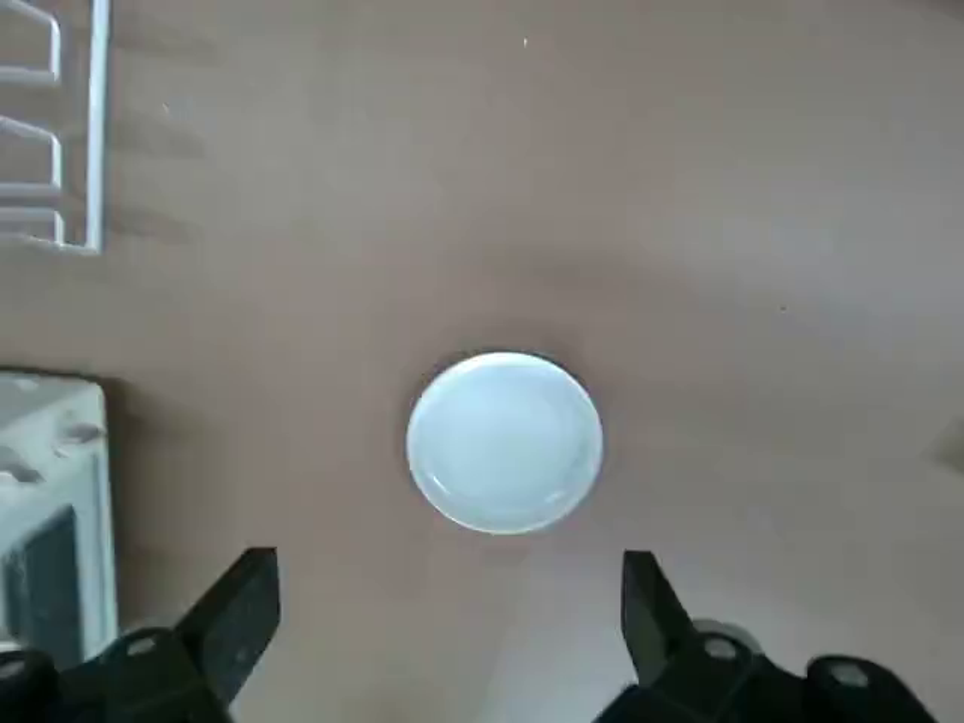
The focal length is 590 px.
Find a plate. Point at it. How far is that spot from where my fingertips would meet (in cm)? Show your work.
Where the fingertips would meet: pixel (453, 559), depth ≈ 15.6 cm
Plate: pixel (503, 443), depth ≈ 57.1 cm
Ahead = object depth - fingertip depth = 57.1 - 15.6 = 41.5 cm
Right of the fingertips ≈ 2.7 cm
Down from the fingertips ≈ 2.1 cm
Straight-line distance = √(ahead² + right² + down²) = √(41.5² + 2.7² + 2.1²) = 41.6 cm
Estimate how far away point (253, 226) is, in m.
0.523
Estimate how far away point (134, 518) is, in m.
0.595
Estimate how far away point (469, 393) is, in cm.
55.6
